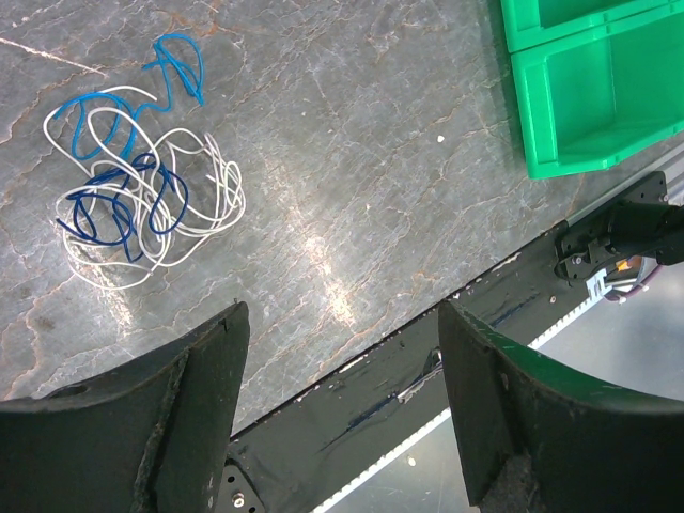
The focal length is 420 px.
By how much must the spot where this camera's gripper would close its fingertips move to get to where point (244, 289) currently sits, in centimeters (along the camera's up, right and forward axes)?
(-0.6, -8.3, 19.3)

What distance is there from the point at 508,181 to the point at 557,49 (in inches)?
5.07

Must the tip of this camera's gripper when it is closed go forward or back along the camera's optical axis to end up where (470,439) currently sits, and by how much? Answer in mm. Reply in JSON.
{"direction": "back", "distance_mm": 39}

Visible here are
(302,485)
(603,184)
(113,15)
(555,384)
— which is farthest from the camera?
(603,184)

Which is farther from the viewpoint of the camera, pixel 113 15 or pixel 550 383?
pixel 113 15

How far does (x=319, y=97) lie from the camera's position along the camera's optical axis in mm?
340

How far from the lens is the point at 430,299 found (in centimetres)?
42.4

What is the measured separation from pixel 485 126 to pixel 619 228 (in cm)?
21.8

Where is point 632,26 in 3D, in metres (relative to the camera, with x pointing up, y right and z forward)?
(0.201, 0.247, 0.361)

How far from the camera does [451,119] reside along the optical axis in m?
0.397

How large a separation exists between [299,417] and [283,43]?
0.318 metres

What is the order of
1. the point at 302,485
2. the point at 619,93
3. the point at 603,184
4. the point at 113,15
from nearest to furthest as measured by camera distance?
the point at 113,15 → the point at 302,485 → the point at 619,93 → the point at 603,184

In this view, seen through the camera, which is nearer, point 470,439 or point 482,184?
point 470,439

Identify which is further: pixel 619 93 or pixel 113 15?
pixel 619 93

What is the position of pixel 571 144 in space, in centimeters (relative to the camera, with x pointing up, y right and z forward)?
(12.5, 24.7, 46.1)

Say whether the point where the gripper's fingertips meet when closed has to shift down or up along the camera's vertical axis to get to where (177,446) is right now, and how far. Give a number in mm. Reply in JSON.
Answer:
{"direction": "down", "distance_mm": 20}

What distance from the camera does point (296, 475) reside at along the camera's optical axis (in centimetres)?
39.1

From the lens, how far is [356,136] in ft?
1.180

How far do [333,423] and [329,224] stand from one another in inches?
7.50

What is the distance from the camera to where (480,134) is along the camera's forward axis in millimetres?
415

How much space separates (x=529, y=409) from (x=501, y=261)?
1.335 feet

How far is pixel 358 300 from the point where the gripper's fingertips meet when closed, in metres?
0.241

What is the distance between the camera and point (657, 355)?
2.025ft

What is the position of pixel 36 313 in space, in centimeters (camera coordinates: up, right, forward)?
(-3.9, -21.4, 28.4)

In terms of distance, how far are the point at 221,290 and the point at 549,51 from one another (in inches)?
13.68

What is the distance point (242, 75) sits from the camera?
1.025 ft

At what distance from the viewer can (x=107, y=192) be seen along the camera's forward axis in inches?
11.38
